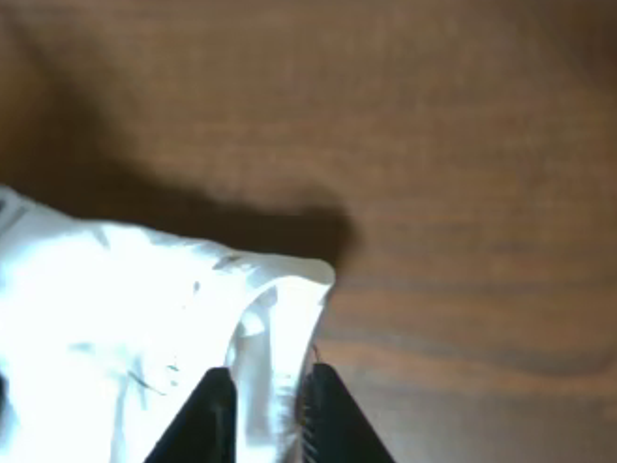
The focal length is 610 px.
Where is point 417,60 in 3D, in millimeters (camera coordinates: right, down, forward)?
(53, -84, 298)

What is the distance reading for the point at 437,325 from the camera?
0.288m

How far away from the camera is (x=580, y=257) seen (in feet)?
0.902

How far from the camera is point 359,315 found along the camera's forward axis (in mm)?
297

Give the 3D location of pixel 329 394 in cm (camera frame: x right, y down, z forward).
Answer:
(0.3, 2.2, 8.3)

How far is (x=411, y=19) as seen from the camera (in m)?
0.300

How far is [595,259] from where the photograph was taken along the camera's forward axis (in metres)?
0.273

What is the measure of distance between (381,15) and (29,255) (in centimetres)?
21.1

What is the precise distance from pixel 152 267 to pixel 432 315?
13.1 centimetres

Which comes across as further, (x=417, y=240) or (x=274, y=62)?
(x=274, y=62)

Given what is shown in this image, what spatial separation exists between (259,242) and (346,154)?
6.2 cm

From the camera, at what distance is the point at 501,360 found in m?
0.280

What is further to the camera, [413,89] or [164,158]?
[164,158]

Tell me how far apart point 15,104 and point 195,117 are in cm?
12.2

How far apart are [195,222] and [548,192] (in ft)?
0.567

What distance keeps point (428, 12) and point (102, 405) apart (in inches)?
9.73

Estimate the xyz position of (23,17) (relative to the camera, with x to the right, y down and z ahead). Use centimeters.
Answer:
(-17.7, -13.3, 35.9)

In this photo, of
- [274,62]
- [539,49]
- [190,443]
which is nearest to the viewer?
[190,443]

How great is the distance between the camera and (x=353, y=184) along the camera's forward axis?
0.302 metres

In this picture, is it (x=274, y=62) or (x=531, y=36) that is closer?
(x=531, y=36)

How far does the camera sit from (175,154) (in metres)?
0.327

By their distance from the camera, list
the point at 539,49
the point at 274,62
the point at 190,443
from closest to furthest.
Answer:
the point at 190,443 < the point at 539,49 < the point at 274,62

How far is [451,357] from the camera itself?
28.6 centimetres
